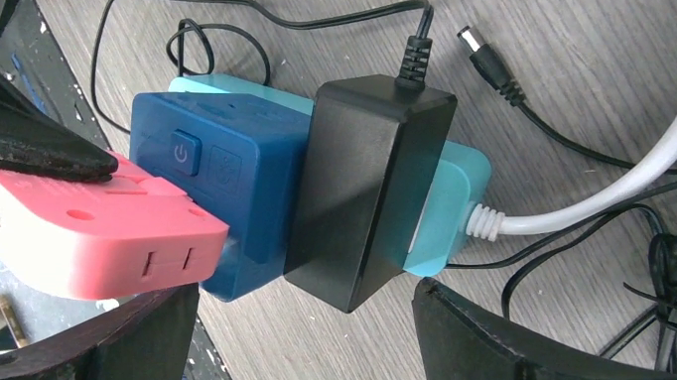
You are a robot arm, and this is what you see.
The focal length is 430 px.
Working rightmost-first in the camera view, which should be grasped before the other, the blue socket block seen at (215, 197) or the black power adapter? The black power adapter
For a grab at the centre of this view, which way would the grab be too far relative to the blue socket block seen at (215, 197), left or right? Right
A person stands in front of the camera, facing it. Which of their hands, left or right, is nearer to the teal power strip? Left
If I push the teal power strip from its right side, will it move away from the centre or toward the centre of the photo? Toward the centre
